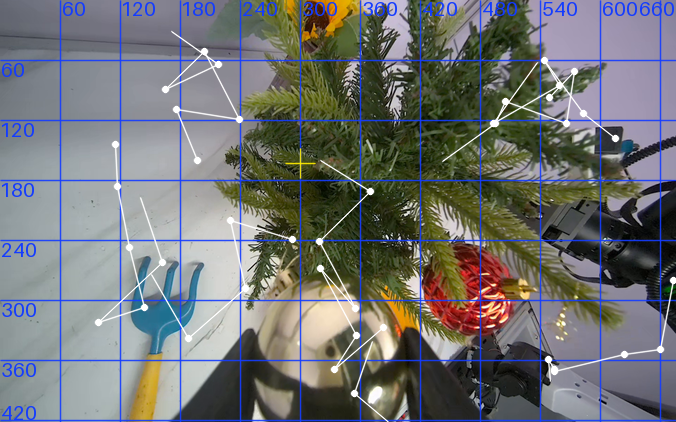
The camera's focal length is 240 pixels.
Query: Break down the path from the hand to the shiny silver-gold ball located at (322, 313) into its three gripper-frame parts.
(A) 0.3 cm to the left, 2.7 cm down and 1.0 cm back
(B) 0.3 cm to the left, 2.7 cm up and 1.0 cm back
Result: B
